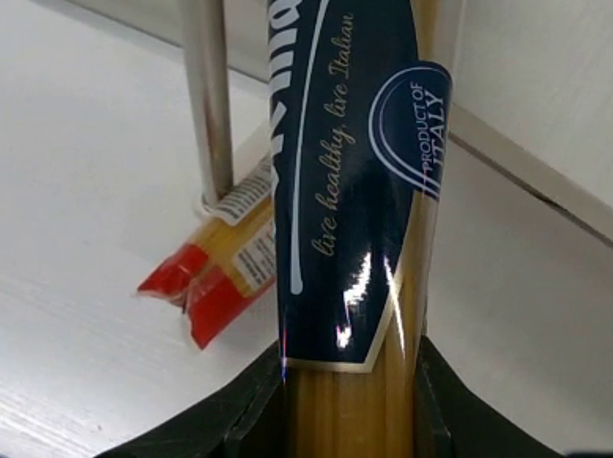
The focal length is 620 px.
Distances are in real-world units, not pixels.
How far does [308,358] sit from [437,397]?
0.032 m

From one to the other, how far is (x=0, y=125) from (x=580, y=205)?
55.6 cm

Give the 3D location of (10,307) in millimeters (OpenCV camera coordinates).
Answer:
(-246, 67, 544)

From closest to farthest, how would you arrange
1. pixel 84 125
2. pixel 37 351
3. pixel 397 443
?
1. pixel 397 443
2. pixel 37 351
3. pixel 84 125

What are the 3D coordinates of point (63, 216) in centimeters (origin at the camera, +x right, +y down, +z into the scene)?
(-21.5, -1.0, 58.3)

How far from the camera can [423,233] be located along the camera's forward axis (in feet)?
0.415

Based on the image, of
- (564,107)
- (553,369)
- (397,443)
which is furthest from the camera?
(553,369)

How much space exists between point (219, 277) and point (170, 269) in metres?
0.034

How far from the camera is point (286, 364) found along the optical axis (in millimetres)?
119

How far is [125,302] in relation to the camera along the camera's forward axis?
553 mm

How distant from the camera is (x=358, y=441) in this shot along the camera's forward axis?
0.376ft

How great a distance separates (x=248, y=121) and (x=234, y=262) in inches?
8.92

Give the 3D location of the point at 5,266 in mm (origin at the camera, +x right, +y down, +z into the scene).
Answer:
(-256, 34, 559)

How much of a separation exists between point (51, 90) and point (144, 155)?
11.4cm

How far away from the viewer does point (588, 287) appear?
52.0cm

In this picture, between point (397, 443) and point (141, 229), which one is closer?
point (397, 443)

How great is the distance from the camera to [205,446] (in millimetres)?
81

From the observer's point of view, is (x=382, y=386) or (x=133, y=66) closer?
(x=382, y=386)

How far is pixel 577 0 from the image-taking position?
10.27 inches

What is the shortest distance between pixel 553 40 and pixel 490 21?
0.028m

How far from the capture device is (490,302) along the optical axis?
1.662 ft

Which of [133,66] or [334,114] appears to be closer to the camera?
[334,114]

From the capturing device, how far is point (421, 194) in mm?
127
